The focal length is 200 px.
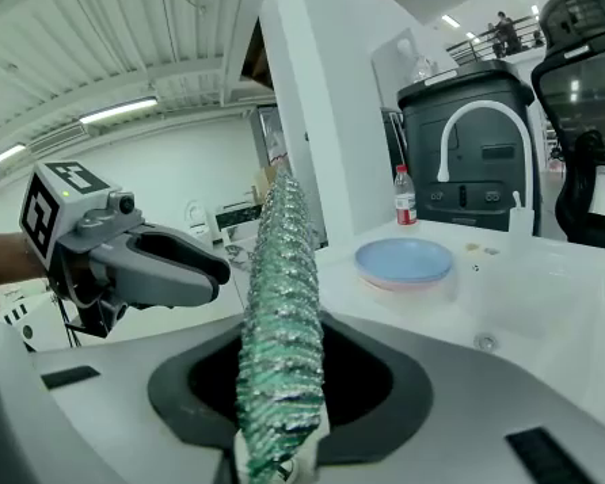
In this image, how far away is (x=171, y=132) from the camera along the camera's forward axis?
3.08 m

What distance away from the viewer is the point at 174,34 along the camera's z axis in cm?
130.7

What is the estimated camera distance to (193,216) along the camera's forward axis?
356.0cm

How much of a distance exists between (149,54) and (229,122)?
79.37 inches

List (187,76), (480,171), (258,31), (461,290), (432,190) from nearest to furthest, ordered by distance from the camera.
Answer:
(461,290), (480,171), (432,190), (258,31), (187,76)

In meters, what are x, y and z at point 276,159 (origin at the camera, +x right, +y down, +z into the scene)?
(-0.313, -0.982, 2.285)

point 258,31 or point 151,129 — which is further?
point 151,129

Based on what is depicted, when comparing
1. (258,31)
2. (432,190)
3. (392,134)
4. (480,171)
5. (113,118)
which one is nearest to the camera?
(480,171)

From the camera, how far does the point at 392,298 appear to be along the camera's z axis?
42.2cm

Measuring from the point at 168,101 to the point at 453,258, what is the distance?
4.28 meters

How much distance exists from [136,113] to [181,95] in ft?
3.37

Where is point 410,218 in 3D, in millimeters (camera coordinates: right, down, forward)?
(357, -69, 633)

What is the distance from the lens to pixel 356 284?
19.57 inches

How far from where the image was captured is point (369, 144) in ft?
2.30

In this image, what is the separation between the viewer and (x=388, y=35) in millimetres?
1330

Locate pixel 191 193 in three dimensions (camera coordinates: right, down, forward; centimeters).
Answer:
(-210.7, -88.8, 349.8)

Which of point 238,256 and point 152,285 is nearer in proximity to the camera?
point 152,285

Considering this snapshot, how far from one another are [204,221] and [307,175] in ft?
9.05

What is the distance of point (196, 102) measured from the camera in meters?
2.98

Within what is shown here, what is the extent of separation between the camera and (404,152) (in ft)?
3.79

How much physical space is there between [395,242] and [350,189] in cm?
24.2

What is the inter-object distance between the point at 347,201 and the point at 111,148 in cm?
456.3
